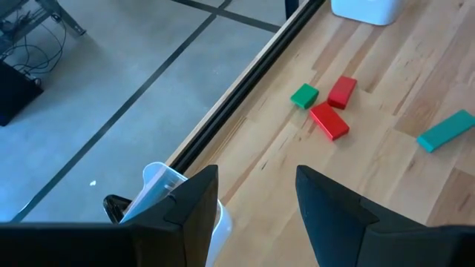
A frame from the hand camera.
### Measure the sideways offset of the green bar block at x=444, y=132 from the jaws.
From here, 10.5 inches right.

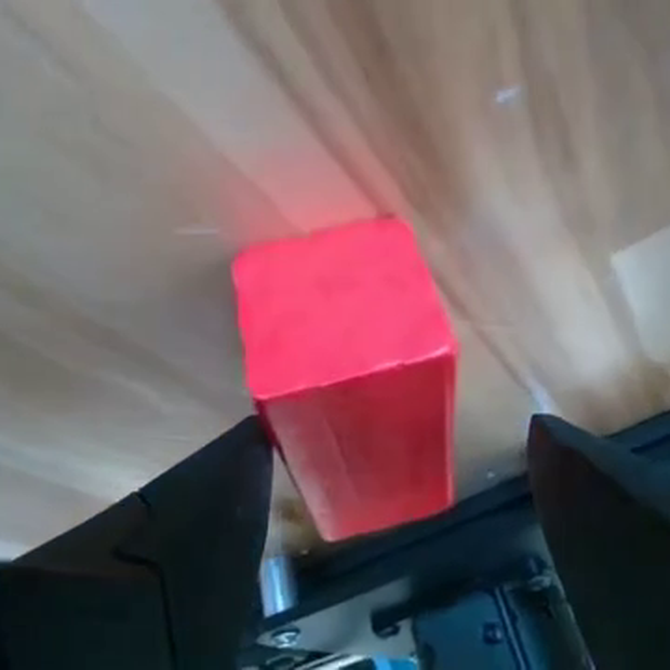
### Measure the sideways offset of the red block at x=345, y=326 from the jaws.
From here, 0.4 inches left.

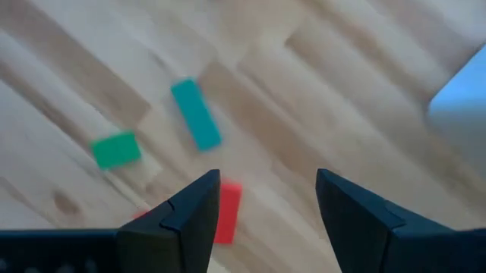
### Measure the sideways offset of the red block at x=230, y=193 from the jaws.
From here, 1.1 inches left.

